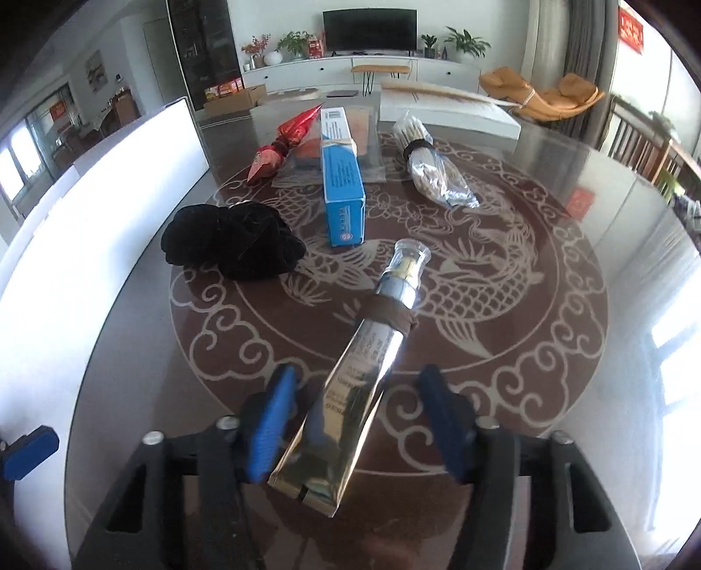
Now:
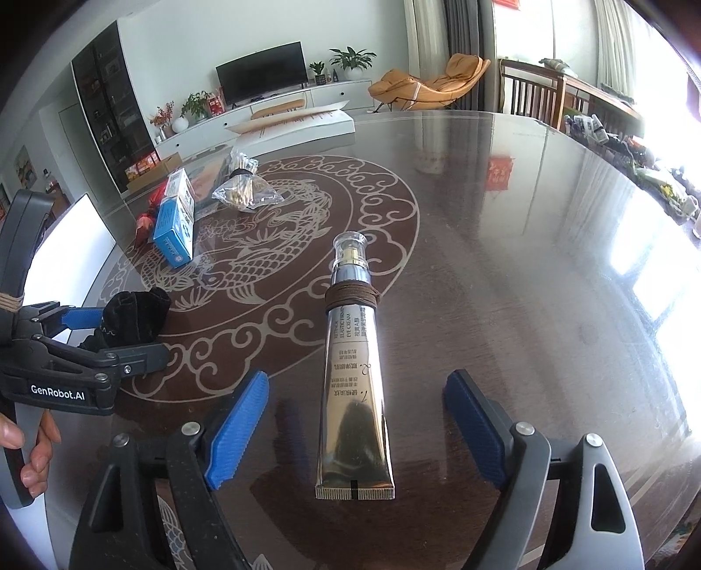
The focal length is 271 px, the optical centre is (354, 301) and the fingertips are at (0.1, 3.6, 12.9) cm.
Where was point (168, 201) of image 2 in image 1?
[335, 147]
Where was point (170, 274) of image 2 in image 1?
[319, 251]
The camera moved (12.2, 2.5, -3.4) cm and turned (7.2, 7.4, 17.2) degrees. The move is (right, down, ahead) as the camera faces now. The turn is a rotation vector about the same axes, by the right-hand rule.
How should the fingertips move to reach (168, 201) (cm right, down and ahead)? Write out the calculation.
Match in image 1: (335, 147)
Lens distortion: too large to triangulate
Depth ≈ 20.7 cm
Right of the camera ≈ -18.5 cm
Down from the camera ≈ -9.9 cm
Offset = (right, down, depth) − fingertips = (-18.5, -9.9, 20.7) − (0.1, 3.6, 12.9) = (-18.6, -13.5, 7.8) cm
Would the fingertips close on that exact spot? no
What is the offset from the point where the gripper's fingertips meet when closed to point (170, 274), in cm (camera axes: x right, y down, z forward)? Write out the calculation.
Match in image 1: (319, 251)
Lens distortion: too large to triangulate
Depth ≈ 20.6 cm
Right of the camera ≈ -17.0 cm
Down from the camera ≈ -2.5 cm
Offset = (right, down, depth) − fingertips = (-17.0, -2.5, 20.6) − (0.1, 3.6, 12.9) = (-17.1, -6.1, 7.7) cm
Would the fingertips close on that exact spot? no
